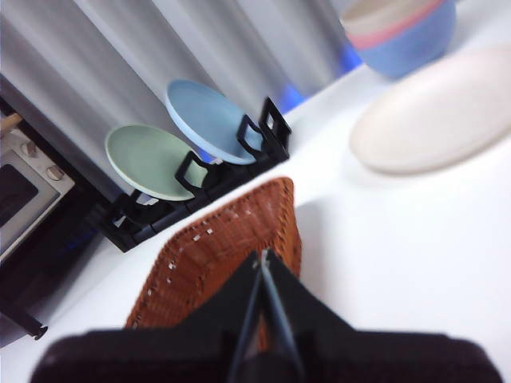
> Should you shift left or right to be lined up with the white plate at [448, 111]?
Right
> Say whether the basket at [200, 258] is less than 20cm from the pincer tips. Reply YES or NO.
NO
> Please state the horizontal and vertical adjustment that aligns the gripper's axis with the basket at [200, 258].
Left: 7.9cm, down: 17.6cm
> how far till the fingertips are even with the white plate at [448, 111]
31.2cm
